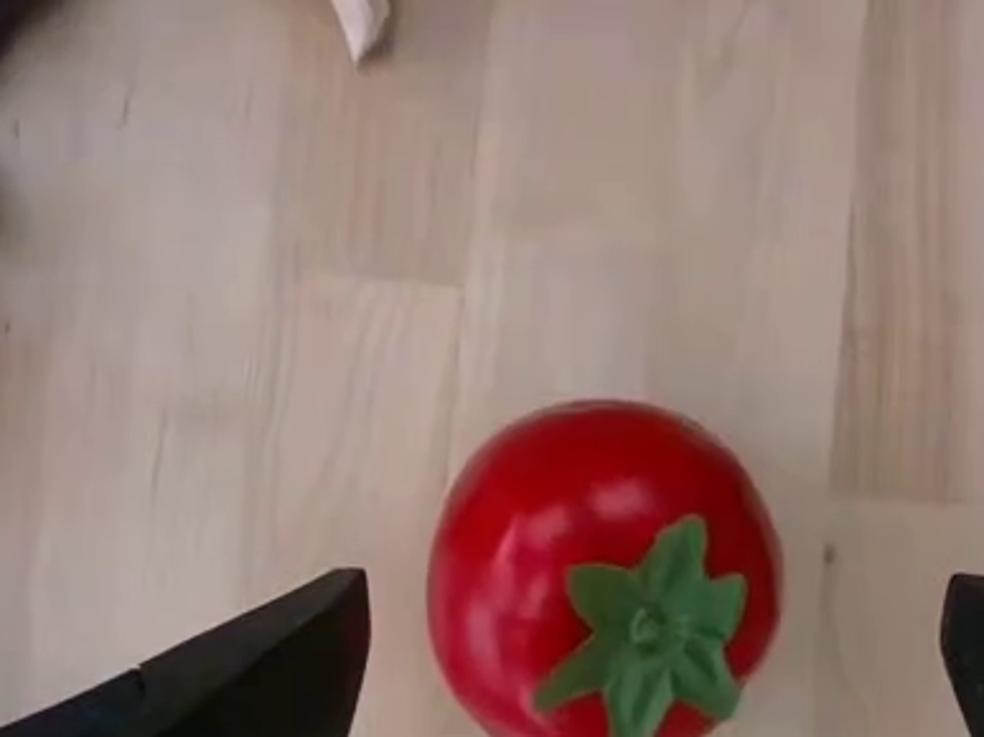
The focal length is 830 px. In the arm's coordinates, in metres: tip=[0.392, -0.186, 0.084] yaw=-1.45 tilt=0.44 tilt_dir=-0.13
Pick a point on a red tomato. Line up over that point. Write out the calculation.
Red tomato: pixel (606, 583)
Going straight down, the gripper lands at: (599, 593)
Error right in the picture ≈ 0.001 m
Error up in the picture ≈ 0.002 m
Picture right, in the arm's axes = (cos(yaw), sin(yaw)) = (cos(-1.45), sin(-1.45)) = (0.121, -0.993)
Picture up, in the arm's axes = (-sin(yaw), cos(yaw)) = (0.993, 0.121)
Move = error right * picture right + error up * picture up = 0.001 * (0.121, -0.993) + 0.002 * (0.993, 0.121) = (0.002, -0.001) m
Target = tip + move = (0.392, -0.186) + (0.002, -0.001) = (0.394, -0.187) m
Length of the move = sqrt(0.002^2 + (-0.001)^2) = 0.002 m
Lined up already (within 0.02 m)? 0.002 < 0.02, so yes
